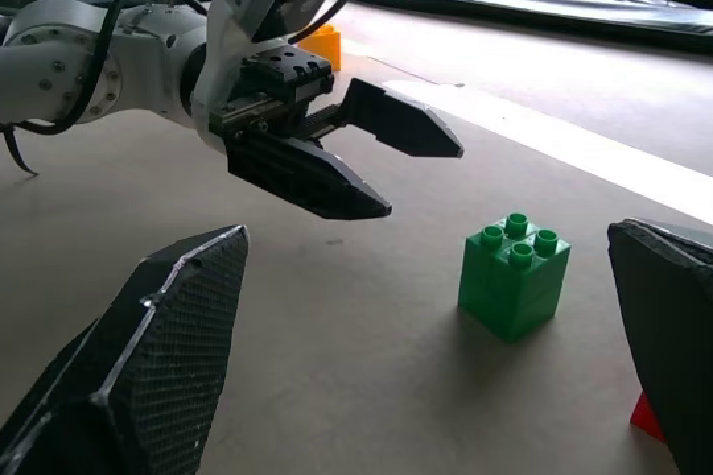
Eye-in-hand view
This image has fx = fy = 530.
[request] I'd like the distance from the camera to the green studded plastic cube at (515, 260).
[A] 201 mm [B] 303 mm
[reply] A
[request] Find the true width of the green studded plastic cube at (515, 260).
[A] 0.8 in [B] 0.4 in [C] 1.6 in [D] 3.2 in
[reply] C
